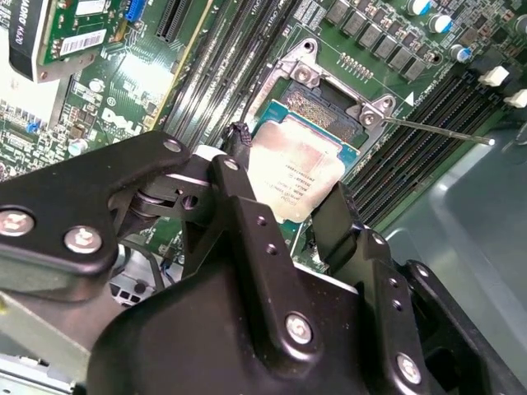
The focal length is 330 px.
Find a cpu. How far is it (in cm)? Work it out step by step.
Pixel: (296, 169)
Opposite edges: (252, 145), (329, 192)
Size in the image = √((329 − 252)² + (192 − 145)²) = 90 px
Actual size ≈ 4.3 cm
Distance from the camera = focal length × actual size / size in the image = 330 × 4.3 / 90 = 15.8 cm
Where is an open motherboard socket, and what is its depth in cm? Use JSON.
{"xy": [323, 106], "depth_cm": 19.0}
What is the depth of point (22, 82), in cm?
18.4
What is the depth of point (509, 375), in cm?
8.6
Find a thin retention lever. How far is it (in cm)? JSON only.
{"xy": [460, 136], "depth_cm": 14.0}
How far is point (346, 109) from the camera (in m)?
0.19
